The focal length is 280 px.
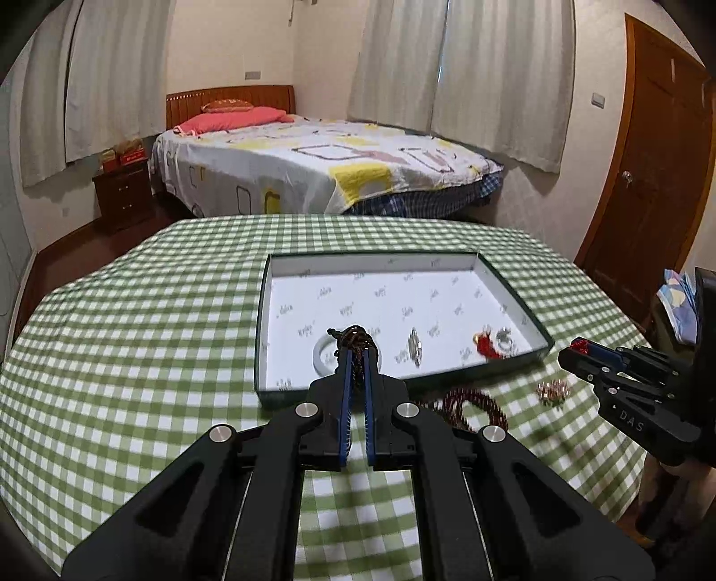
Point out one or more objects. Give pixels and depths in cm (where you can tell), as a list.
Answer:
- dark brown braided cord ornament (355, 335)
- pale white bangle (322, 352)
- green-and-white checked table (134, 313): 28.2 cm
- red tassel charm (485, 342): 29.4 cm
- dark red beaded bracelet (476, 400)

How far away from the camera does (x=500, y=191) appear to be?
1587 mm

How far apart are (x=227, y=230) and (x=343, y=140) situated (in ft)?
2.607

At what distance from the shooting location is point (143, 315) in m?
0.282

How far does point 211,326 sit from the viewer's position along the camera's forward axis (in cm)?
28.9

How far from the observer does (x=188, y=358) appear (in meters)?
0.248

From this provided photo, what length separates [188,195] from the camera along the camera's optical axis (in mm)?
1246

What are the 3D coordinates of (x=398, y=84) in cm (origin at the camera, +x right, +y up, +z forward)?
(30.0, 147.4, 158.1)

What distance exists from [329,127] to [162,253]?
1536 mm

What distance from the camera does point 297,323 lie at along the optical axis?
1.011 feet

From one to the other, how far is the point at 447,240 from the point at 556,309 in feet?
0.877

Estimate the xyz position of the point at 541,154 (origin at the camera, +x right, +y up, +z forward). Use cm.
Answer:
(109.9, 79.8, 123.4)

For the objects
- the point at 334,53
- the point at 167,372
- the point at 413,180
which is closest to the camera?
the point at 167,372

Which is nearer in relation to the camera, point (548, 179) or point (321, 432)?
point (321, 432)

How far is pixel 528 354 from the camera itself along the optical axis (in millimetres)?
254

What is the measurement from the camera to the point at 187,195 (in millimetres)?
1246

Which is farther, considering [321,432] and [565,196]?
[565,196]

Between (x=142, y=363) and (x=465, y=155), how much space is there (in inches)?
65.33
